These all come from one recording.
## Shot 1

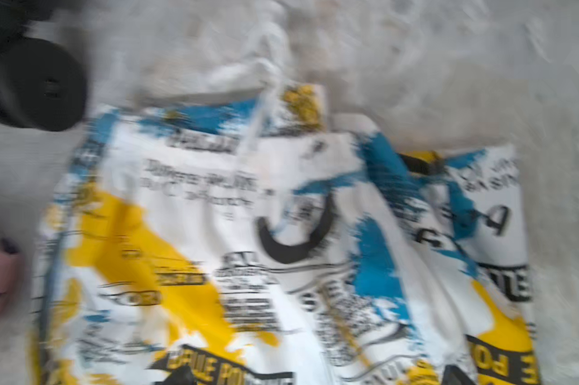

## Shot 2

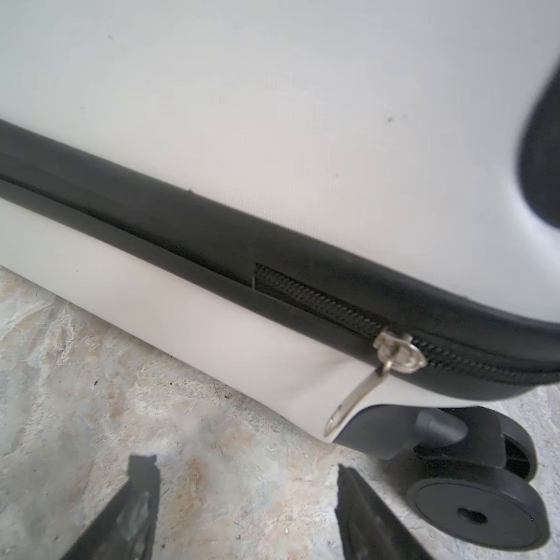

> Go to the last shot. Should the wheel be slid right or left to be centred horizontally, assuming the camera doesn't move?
left
